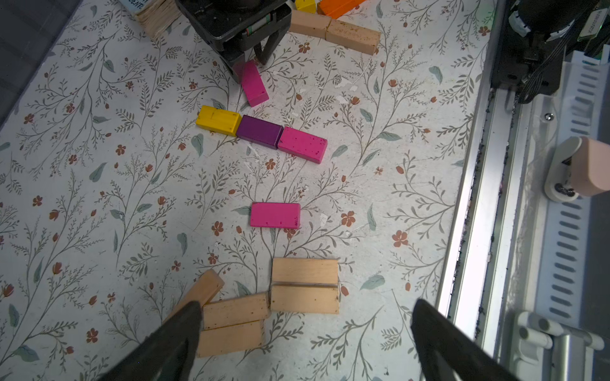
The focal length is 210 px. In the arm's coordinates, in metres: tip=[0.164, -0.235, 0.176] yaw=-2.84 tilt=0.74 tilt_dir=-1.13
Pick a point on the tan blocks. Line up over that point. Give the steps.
Tan blocks: pixel (304, 290)
Where the gripper would land: (322, 275)
Gap right in the picture ≈ -0.021 m
Gap up in the picture ≈ -0.016 m
Picture right, in the arm's axes = (cos(yaw), sin(yaw)) = (cos(-2.84), sin(-2.84)) = (-0.955, -0.297)
Picture up, in the arm's axes = (-sin(yaw), cos(yaw)) = (0.297, -0.955)
Move = gap right * picture right + gap up * picture up = -0.021 * (-0.955, -0.297) + (-0.016) * (0.297, -0.955) = (0.015, 0.022) m
Goal = tip + move = (0.164, -0.235) + (0.015, 0.022) = (0.179, -0.213) m
Length of the move = sqrt(0.015^2 + 0.022^2) = 0.027 m
Lined up before the move (within 0.02 m)? 0.027 >= 0.02, so no
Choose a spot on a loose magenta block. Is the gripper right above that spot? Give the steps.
Loose magenta block: pixel (275, 216)
Where the gripper would land: (322, 275)
Gap right in the picture ≈ -0.055 m
Gap up in the picture ≈ 0.062 m
Picture right, in the arm's axes = (cos(yaw), sin(yaw)) = (cos(-2.84), sin(-2.84)) = (-0.955, -0.297)
Picture up, in the arm's axes = (-sin(yaw), cos(yaw)) = (0.297, -0.955)
Move = gap right * picture right + gap up * picture up = -0.055 * (-0.955, -0.297) + 0.062 * (0.297, -0.955) = (0.071, -0.043) m
Goal = tip + move = (0.164, -0.235) + (0.071, -0.043) = (0.235, -0.278) m
Length of the move = sqrt(0.071^2 + (-0.043)^2) = 0.083 m
Lined up (within 0.02 m)? 0.083 >= 0.02, so no
